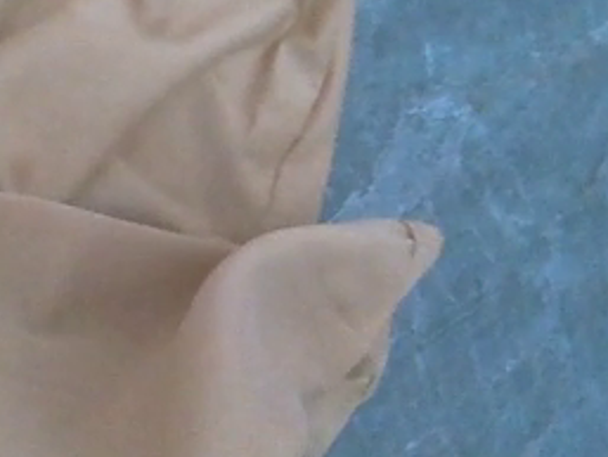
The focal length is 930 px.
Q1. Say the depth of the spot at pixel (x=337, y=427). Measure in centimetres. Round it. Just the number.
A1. 31

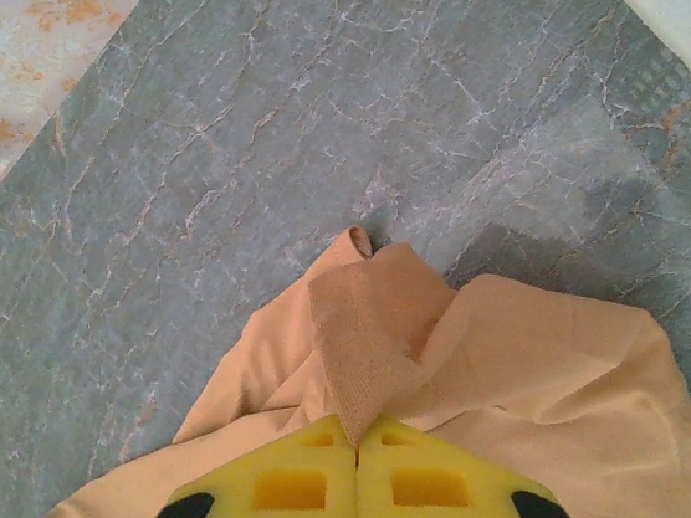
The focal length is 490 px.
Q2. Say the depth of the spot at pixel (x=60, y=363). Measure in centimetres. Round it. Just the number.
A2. 43

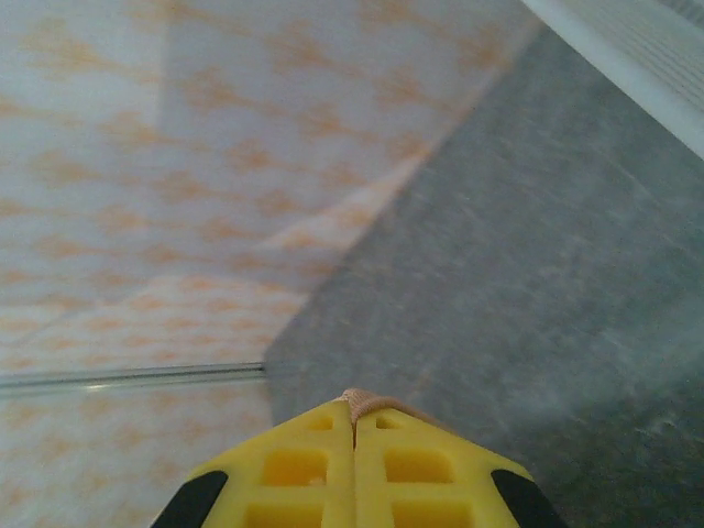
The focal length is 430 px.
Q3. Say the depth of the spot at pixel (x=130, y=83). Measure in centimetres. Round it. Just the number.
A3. 40

